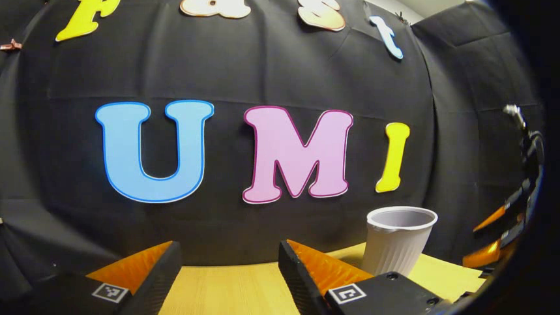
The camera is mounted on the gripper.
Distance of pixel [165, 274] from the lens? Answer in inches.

Approximately 3.6 in.

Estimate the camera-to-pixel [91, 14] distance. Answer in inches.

Approximately 10.5 in.

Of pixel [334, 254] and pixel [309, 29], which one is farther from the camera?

Pixel [334, 254].

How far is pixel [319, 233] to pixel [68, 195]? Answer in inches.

Approximately 30.6 in.

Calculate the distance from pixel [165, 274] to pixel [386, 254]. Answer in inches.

Approximately 21.2 in.

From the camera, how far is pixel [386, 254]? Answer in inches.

Approximately 17.3 in.

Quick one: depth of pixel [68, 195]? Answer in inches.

Approximately 13.5 in.

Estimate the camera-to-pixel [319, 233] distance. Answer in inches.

Approximately 25.2 in.

